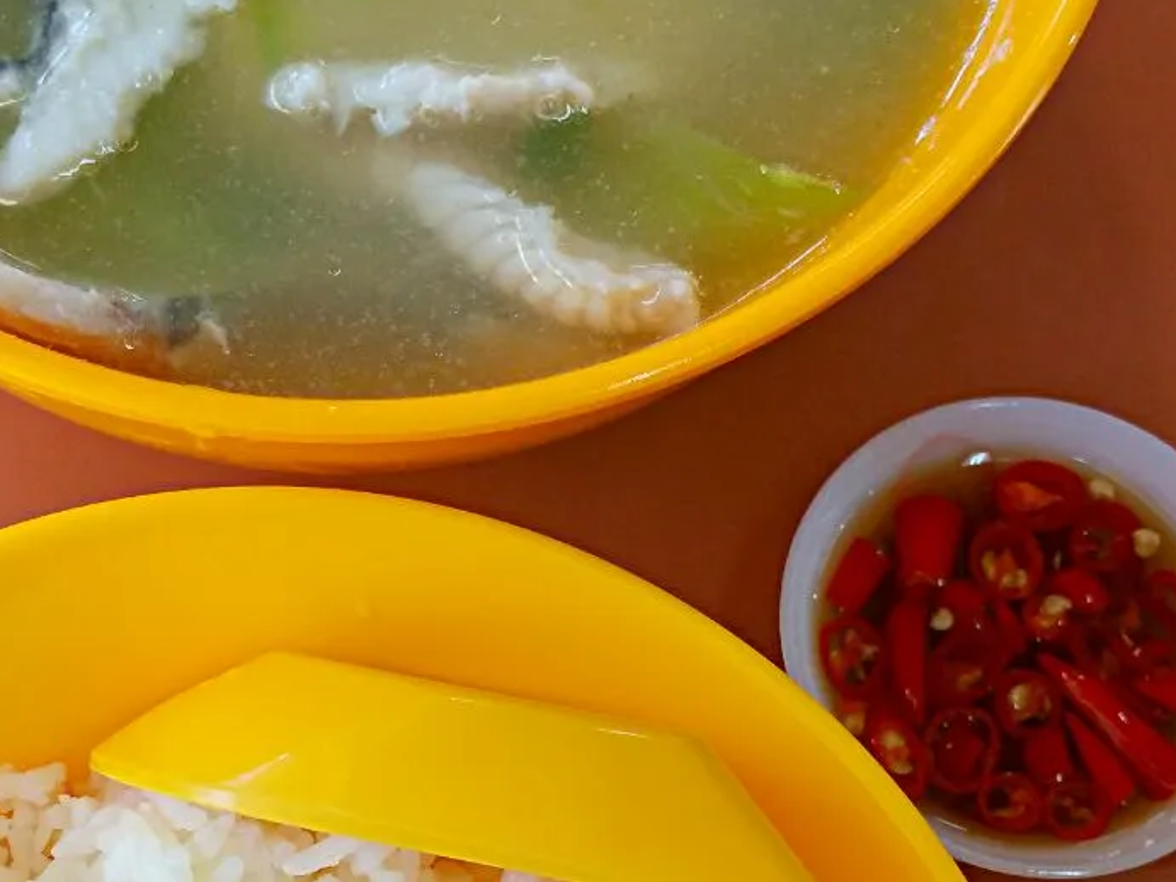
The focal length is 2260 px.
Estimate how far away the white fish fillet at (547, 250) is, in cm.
28.8
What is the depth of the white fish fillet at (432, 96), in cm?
29.4
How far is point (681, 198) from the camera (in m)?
0.293
